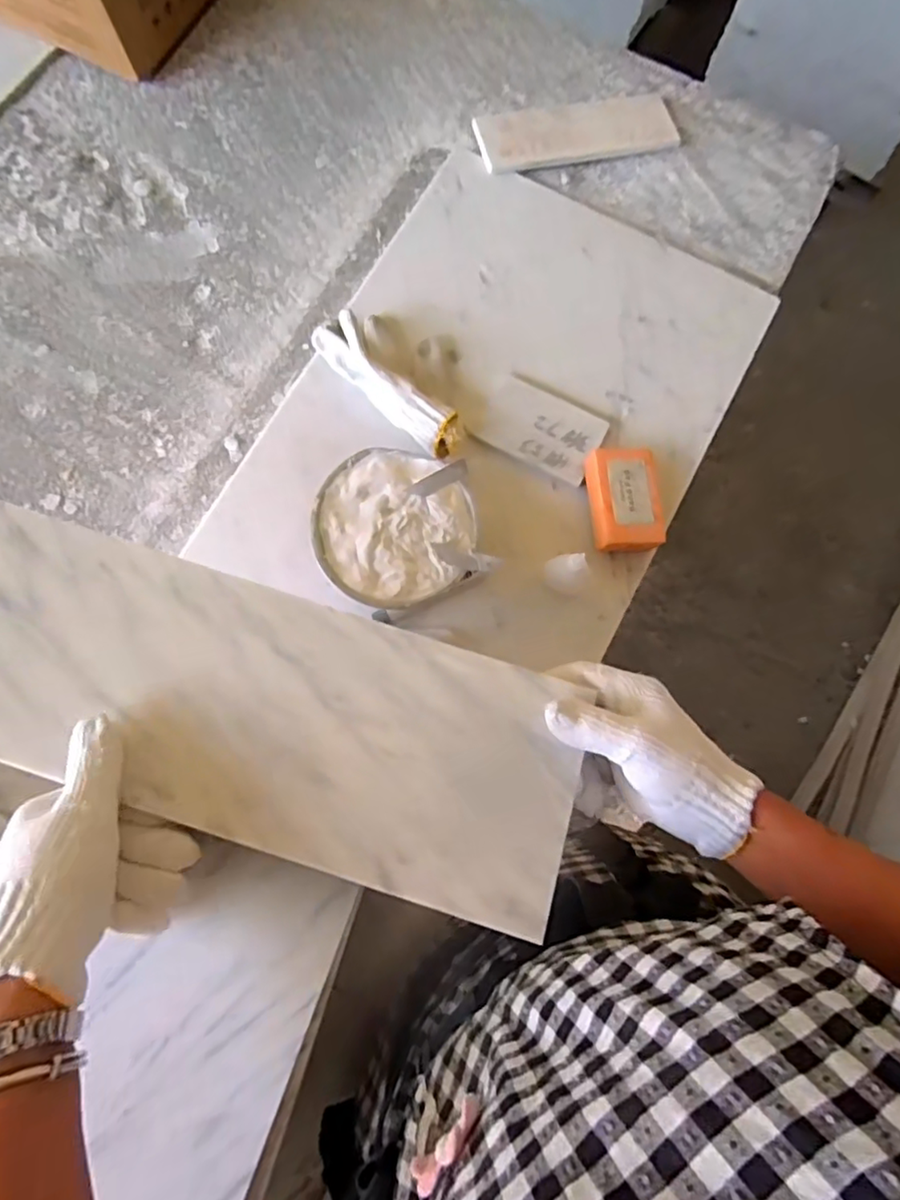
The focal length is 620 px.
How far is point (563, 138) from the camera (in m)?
0.698
